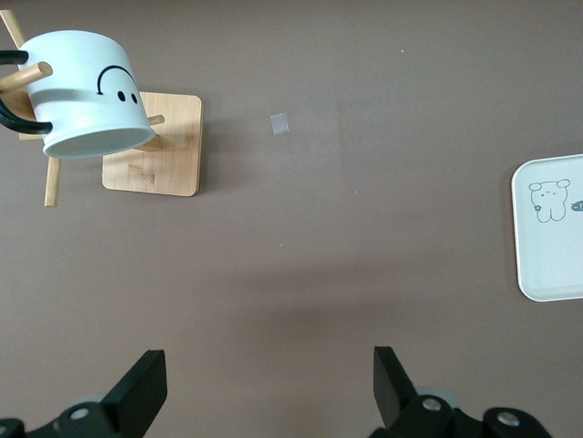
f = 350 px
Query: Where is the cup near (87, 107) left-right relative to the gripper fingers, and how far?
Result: Around 16 centimeters left.
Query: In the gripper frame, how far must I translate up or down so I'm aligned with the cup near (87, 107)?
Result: It's 14 centimeters up in the gripper's frame.
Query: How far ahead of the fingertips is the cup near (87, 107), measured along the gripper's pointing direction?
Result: Something like 13 centimeters.
